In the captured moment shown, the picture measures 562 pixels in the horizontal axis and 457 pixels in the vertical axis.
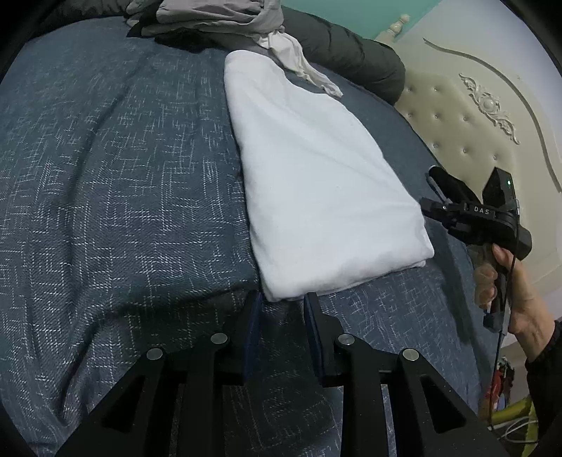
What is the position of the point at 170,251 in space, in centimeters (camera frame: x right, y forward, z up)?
(-6.1, 10.9, -0.7)

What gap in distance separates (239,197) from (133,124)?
110 mm

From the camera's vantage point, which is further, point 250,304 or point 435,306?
point 435,306

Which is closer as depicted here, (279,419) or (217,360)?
(217,360)

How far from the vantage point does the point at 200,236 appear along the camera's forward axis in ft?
0.397

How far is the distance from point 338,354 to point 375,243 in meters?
0.111

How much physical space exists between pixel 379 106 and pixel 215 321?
0.819 metres

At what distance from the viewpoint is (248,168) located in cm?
14.5

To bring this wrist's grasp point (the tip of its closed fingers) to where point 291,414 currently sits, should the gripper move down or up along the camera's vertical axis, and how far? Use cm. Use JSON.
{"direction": "down", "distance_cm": 7.0}

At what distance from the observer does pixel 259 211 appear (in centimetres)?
13.4

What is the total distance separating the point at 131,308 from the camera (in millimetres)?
86

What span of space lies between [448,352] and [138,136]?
1.365 ft

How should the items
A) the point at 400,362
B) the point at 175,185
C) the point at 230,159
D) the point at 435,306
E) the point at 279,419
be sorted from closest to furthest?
the point at 400,362 → the point at 279,419 → the point at 175,185 → the point at 230,159 → the point at 435,306

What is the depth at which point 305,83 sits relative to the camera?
379mm

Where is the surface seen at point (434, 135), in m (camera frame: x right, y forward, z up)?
(0.627, 0.649, 0.421)

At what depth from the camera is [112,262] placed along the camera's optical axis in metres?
0.090

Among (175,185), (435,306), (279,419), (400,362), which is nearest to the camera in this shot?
(400,362)

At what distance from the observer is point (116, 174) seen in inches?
4.13

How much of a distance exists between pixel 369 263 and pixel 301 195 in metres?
0.072

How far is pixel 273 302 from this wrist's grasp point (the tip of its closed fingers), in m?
0.006

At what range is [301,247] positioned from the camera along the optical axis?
0.441 feet

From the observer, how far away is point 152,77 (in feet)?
0.523

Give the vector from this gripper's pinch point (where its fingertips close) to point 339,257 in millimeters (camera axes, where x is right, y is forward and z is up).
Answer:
(40, 12, 23)

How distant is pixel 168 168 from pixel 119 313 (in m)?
0.096

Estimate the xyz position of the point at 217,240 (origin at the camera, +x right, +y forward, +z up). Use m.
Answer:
(-0.038, 0.125, -0.001)

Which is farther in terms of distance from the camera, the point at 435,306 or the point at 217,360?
the point at 435,306

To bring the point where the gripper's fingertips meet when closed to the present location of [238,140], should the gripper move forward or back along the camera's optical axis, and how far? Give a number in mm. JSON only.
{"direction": "forward", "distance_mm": 31}
